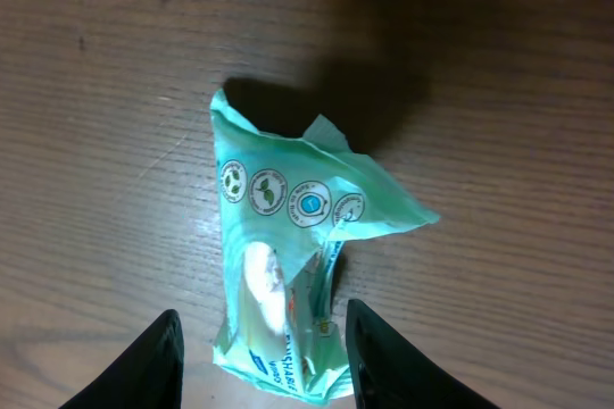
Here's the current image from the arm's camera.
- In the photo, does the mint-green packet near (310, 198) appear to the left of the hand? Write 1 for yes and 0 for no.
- 0
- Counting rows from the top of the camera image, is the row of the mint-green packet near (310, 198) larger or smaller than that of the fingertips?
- Smaller.
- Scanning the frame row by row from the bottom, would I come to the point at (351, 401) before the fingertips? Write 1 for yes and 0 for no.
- 1.
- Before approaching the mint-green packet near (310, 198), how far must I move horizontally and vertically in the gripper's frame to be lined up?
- 0.7 in to the right, then 1.1 in up.
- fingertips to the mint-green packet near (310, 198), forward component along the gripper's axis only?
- Roughly 1.0 in.
